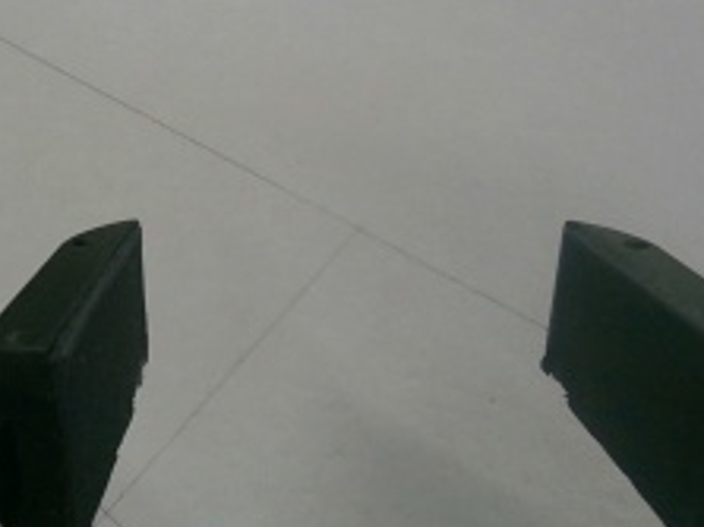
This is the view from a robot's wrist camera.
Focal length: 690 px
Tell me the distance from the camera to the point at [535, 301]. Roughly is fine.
Depth: 17 cm.

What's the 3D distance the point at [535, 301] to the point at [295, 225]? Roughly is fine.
Straight line: 6 cm.

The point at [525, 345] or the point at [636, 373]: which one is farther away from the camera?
I think the point at [525, 345].

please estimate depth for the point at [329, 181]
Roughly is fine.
It's 20 cm away.

